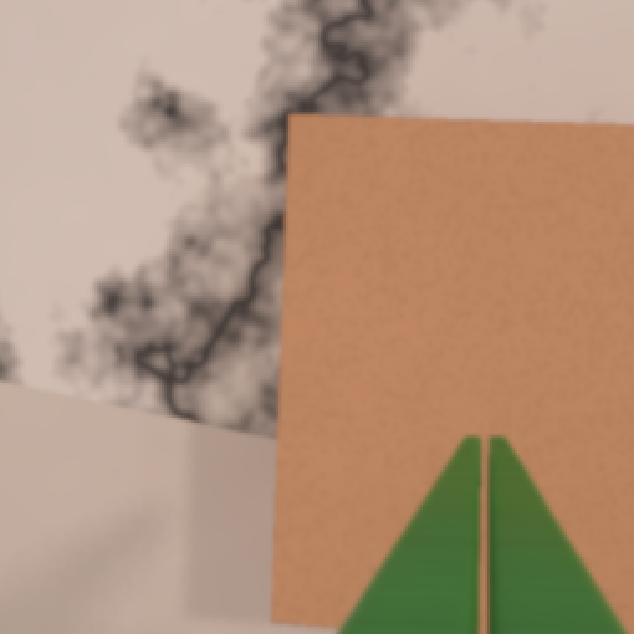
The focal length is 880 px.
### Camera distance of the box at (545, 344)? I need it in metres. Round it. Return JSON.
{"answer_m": 0.23}

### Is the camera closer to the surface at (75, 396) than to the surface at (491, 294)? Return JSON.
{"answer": false}

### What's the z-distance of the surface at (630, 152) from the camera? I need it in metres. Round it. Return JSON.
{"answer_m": 0.23}

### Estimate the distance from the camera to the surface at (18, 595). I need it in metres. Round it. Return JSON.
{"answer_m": 0.34}

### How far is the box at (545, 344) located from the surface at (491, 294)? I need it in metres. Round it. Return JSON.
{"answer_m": 0.02}

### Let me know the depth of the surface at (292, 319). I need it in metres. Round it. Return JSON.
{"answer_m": 0.25}

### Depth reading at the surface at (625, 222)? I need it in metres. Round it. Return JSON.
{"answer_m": 0.23}

